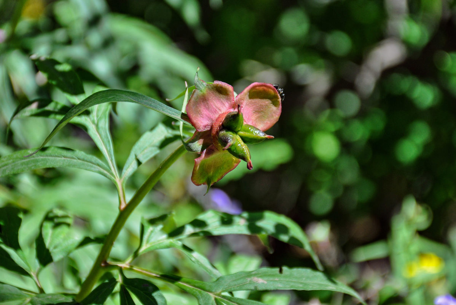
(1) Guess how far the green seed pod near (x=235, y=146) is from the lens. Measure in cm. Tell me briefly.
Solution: The camera sees the green seed pod near (x=235, y=146) at a depth of 23.4 cm.
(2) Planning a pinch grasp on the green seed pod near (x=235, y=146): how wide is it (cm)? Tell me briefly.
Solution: The physical width of the green seed pod near (x=235, y=146) comes out to 0.7 cm.
